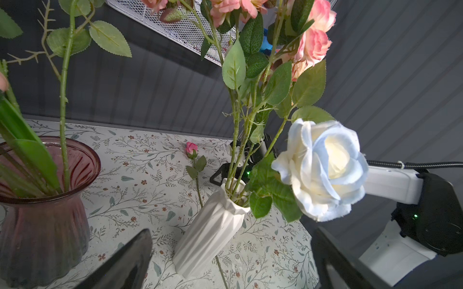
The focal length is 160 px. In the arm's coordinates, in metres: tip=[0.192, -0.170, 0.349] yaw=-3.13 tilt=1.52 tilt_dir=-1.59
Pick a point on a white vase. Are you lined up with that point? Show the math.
White vase: pixel (213, 225)
Spot straight below the gripper: below the picture
Gap right in the picture ≈ 0.054 m
Gap up in the picture ≈ 0.126 m
Picture right, in the arm's axes = (cos(yaw), sin(yaw)) = (cos(-3.13), sin(-3.13)) = (-1.000, -0.012)
Picture up, in the arm's axes = (-sin(yaw), cos(yaw)) = (0.012, -1.000)
Move = gap right · picture right + gap up · picture up = 0.054 · (-1.000, -0.012) + 0.126 · (0.012, -1.000) = (-0.052, -0.127) m
Goal = tip + move = (0.192, -0.170) + (-0.052, -0.127) = (0.140, -0.297) m
Distance to move = √((-0.052)² + (-0.127)²) = 0.137 m
Lined up (within 0.02 m)? 0.137 ≥ 0.02, so no
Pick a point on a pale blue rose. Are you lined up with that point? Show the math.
Pale blue rose: pixel (323, 170)
Spot straight below the gripper: below the picture
Gap right in the picture ≈ 0.052 m
Gap up in the picture ≈ 0.037 m
Picture right, in the arm's axes = (cos(yaw), sin(yaw)) = (cos(-3.13), sin(-3.13)) = (-1.000, -0.012)
Picture up, in the arm's axes = (-sin(yaw), cos(yaw)) = (0.012, -1.000)
Move = gap right · picture right + gap up · picture up = 0.052 · (-1.000, -0.012) + 0.037 · (0.012, -1.000) = (-0.052, -0.038) m
Goal = tip + move = (0.192, -0.170) + (-0.052, -0.038) = (0.140, -0.208) m
Distance to move = √((-0.052)² + (-0.038)²) = 0.064 m
Lined up (within 0.02 m)? 0.064 ≥ 0.02, so no
